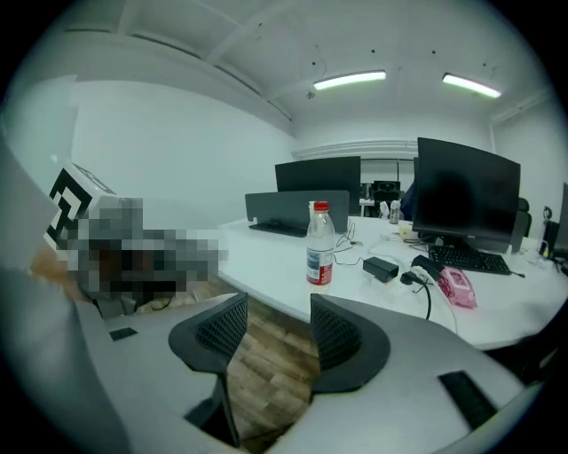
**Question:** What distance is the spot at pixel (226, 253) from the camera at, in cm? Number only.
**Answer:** 57.9

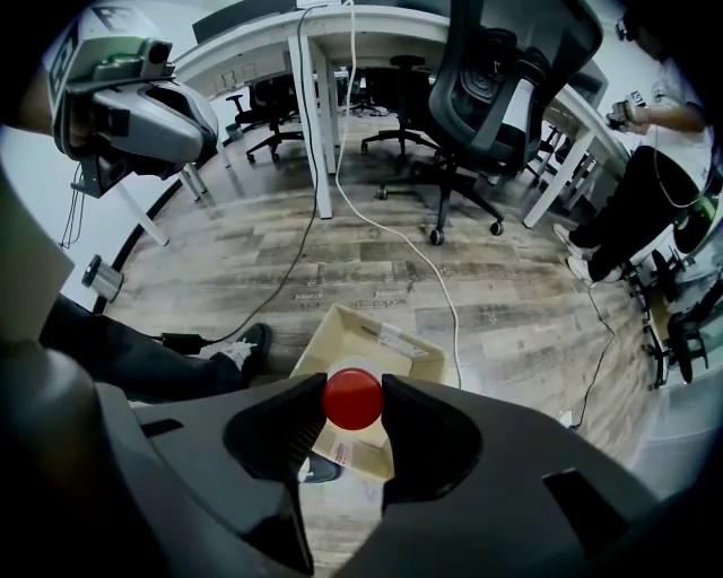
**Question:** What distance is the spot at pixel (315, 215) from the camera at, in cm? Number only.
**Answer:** 77.3

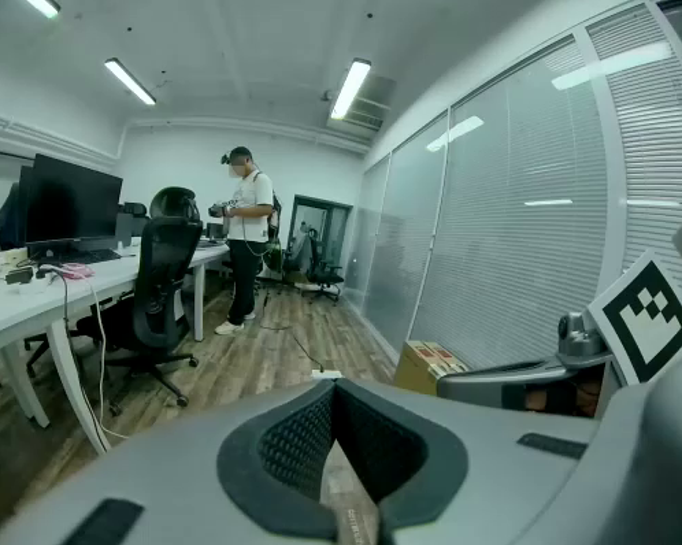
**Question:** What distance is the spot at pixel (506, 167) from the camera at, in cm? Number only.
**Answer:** 98.2

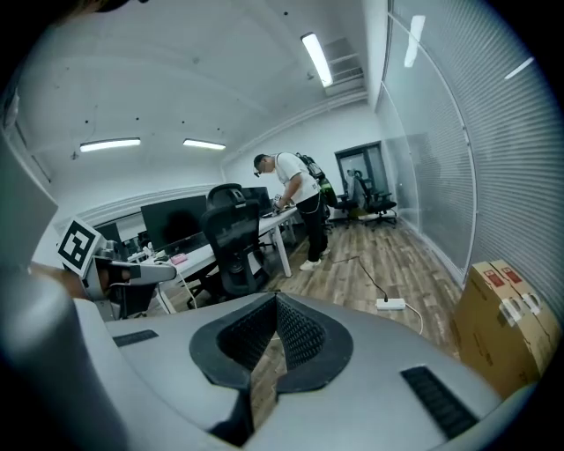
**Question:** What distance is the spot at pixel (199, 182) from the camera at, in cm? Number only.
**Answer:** 358.2

